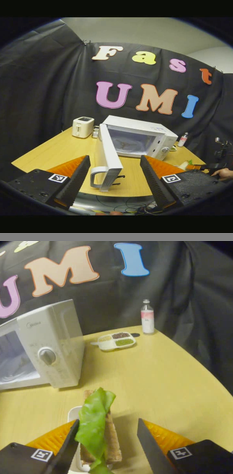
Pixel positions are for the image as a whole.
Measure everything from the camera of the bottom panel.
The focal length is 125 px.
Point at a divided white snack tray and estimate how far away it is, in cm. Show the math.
Location: (116, 340)
Edges: (95, 344), (134, 338)
Span in pixels = √((134 - 95)² + (344 - 338)²) = 39 px
Actual span ≈ 17.1 cm
Distance from the camera = focal length · actual span / span in pixels = 125 · 17.1 / 39 = 54.8 cm
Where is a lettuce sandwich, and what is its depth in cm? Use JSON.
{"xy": [97, 429], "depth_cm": 11.3}
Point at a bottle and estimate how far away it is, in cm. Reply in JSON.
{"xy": [147, 317], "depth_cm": 49.1}
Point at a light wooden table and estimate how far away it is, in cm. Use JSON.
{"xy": [170, 383], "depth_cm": 30.3}
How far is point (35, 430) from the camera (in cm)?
23.9
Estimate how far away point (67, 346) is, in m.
0.30
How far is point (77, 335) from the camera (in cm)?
42.6
